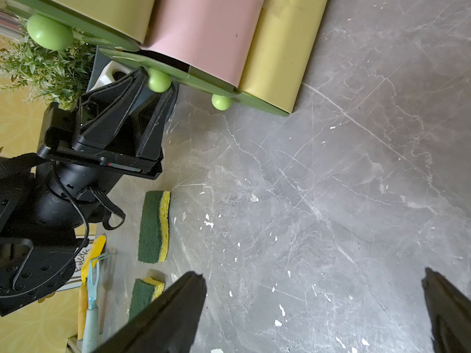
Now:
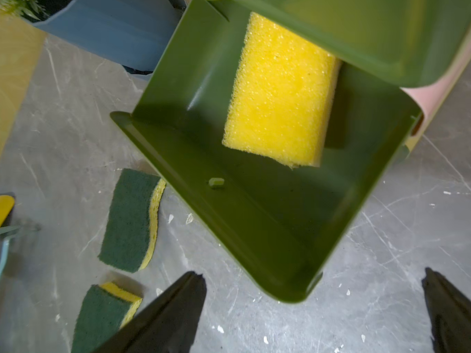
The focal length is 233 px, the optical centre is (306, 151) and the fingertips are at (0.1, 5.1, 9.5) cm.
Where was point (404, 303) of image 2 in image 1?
[313, 234]
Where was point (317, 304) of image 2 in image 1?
[258, 255]
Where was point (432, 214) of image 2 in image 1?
[324, 150]
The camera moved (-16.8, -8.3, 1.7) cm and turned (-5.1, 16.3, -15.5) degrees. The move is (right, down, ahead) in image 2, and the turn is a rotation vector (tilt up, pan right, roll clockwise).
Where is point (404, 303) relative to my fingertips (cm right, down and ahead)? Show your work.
In image 1: (313, 234)
Lens distortion: small
Without the rotation = (313, 234) rotated by (5.1, -16.3, 15.5) degrees = (226, 204)
Shift in x = 226 − 404 = -178 px
Pixels from centre = 226 − 306 = -80 px
Depth = (focal length × move right − pixels from centre × move ahead) / shift = (233 × (-16.8) − (-80) × 1.7) / (-178) = (-3914.4 − (-136)) / (-178) = -3778.4 / (-178) = 21.2 cm
Right of the camera ≈ 8.9 cm
Down from the camera ≈ 12.9 cm
Offset = (right, down, depth) − fingertips = (8.9, 12.9, 21.2) − (0.1, 5.1, 9.5) = (8.8, 7.8, 11.7) cm
Between the fingers? no
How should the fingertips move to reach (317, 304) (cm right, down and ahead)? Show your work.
In image 1: (258, 255)
Lens distortion: small
Without the rotation = (258, 255) rotated by (5.1, -16.3, 15.5) degrees = (159, 215)
Shift in x = 159 − 317 = -158 px
Pixels from centre = 159 − 306 = -147 px
Depth = (focal length × move right − pixels from centre × move ahead) / shift = (233 × (-16.8) − (-147) × 1.7) / (-158) = (-3914.4 − (-249.9)) / (-158) = -3664.5 / (-158) = 23.2 cm
Right of the camera ≈ 1.0 cm
Down from the camera ≈ 14.2 cm
Offset = (right, down, depth) − fingertips = (1.0, 14.2, 23.2) − (0.1, 5.1, 9.5) = (0.9, 9.1, 13.7) cm
Between the fingers? no
